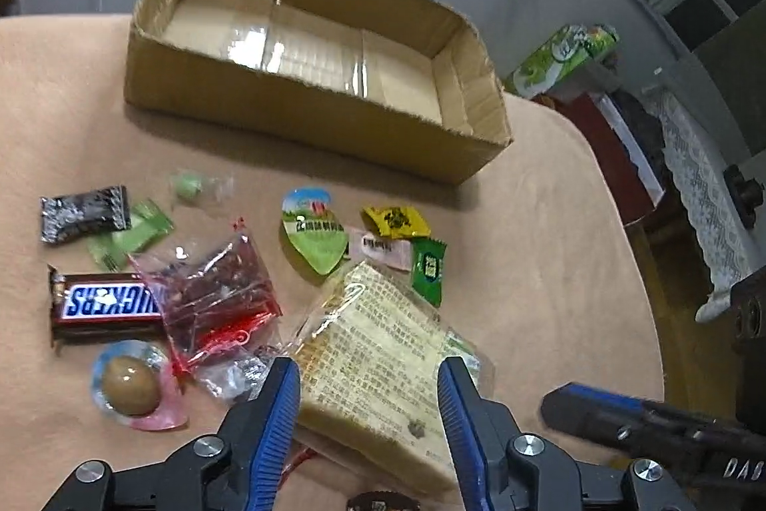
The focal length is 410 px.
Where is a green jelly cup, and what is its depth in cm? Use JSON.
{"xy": [315, 239], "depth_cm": 21.9}
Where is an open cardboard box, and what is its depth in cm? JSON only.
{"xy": [312, 112], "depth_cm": 21.9}
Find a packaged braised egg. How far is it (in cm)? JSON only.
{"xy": [132, 386], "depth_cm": 14.8}
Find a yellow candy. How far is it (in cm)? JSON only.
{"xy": [395, 221], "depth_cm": 26.2}
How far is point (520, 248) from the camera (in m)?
0.330
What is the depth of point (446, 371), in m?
0.106
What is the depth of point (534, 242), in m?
0.342
